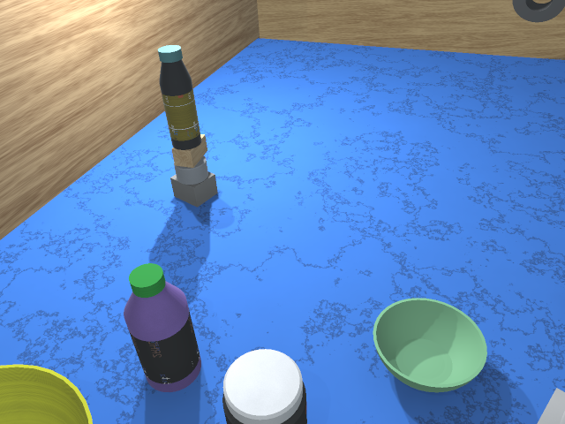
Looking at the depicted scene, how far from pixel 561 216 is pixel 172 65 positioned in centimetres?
56.8

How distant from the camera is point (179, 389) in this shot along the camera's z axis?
48.2 centimetres

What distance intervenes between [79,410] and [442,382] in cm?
33.6

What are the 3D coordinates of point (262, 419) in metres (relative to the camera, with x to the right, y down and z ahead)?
(-0.014, 0.149, 0.345)

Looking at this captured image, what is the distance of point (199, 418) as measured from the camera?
0.46 meters

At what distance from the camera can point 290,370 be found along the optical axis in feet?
1.23

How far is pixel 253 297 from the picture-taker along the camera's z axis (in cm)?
57.9

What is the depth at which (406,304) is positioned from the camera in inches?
20.20

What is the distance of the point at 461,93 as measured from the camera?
1.01 metres

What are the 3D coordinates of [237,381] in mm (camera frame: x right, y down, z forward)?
(-34, 130, 368)

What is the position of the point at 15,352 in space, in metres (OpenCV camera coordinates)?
(-0.297, 0.157, 0.528)

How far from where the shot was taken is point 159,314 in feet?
1.39

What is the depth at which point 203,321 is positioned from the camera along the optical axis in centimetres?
55.2

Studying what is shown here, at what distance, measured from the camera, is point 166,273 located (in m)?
0.62

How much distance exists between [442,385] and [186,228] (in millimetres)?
405
